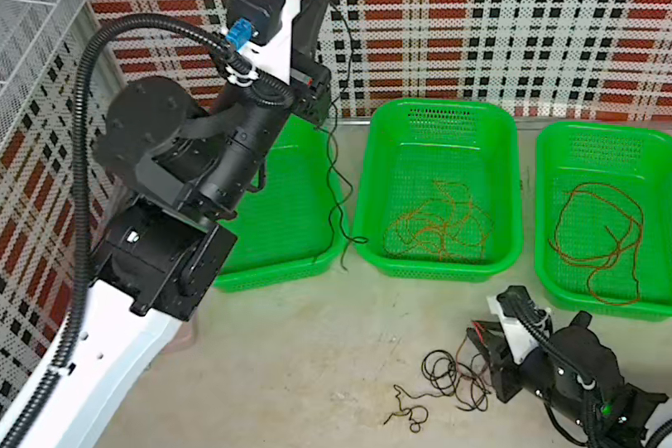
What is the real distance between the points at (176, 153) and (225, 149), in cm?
5.3
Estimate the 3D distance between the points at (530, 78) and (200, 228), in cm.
90.5
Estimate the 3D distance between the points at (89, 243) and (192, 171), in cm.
9.7
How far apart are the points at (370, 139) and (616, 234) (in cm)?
46.2
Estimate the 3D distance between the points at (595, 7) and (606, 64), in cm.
14.5
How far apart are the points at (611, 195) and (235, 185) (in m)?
0.829
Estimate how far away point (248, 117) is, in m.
0.464
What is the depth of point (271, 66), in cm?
46.8
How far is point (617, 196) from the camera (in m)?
1.112
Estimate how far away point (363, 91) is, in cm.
124.6
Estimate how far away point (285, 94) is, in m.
0.480
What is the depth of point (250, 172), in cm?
47.4
